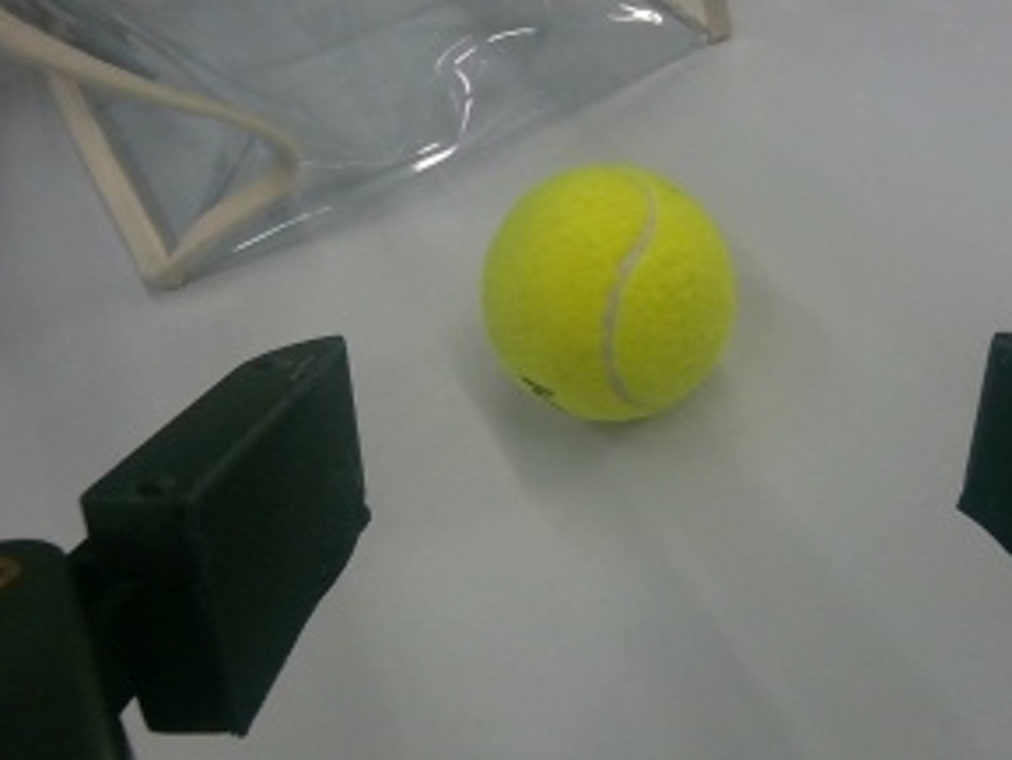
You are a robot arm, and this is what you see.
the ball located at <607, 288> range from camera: 0.18 metres.
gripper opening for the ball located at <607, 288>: 0.06 metres.
